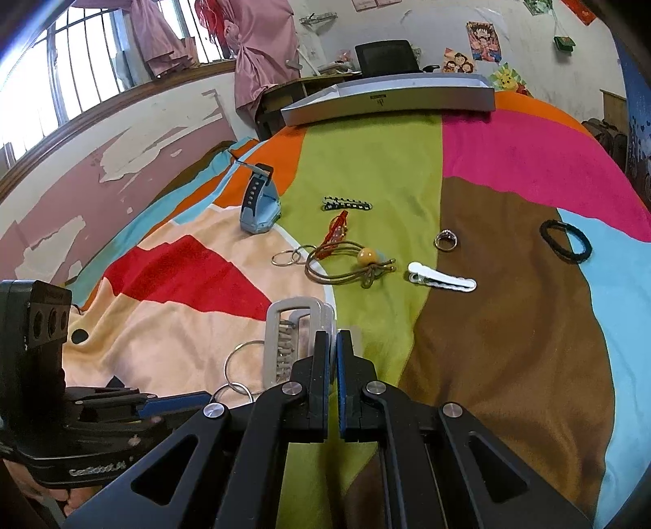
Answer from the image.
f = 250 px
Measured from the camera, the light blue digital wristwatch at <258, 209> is 0.271 metres away.
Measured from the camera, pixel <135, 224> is 0.692 metres away.
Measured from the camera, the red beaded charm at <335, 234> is 0.253 metres away.
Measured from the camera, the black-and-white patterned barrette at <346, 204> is 0.279 metres away.
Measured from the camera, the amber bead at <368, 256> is 0.202 metres away.
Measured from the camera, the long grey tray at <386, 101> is 0.274 metres away.
